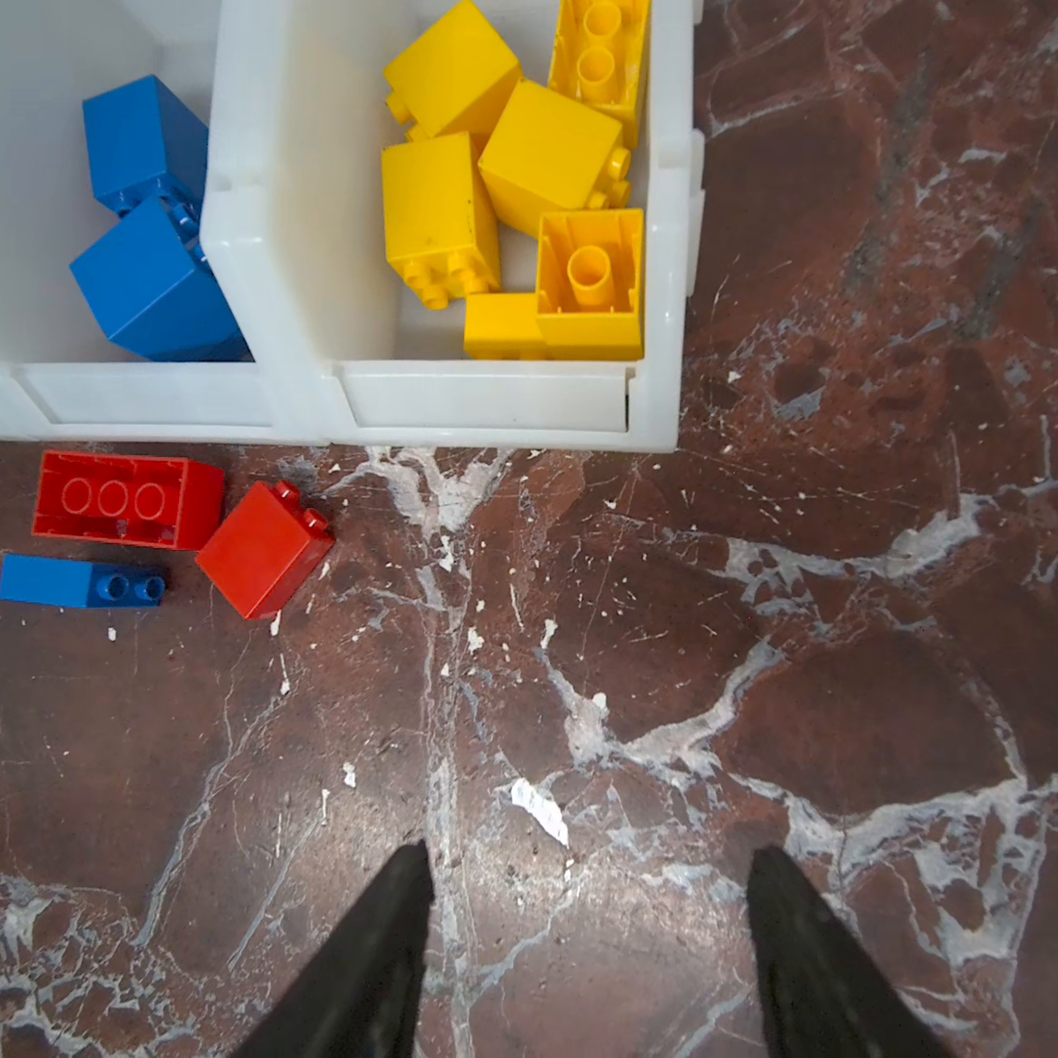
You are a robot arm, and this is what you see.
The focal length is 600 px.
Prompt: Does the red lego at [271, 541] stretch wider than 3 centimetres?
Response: Yep.

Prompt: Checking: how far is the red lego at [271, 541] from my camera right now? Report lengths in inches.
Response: 8.7 inches.

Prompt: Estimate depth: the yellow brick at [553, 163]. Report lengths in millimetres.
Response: 196 millimetres.

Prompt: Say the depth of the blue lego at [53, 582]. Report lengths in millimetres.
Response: 216 millimetres.

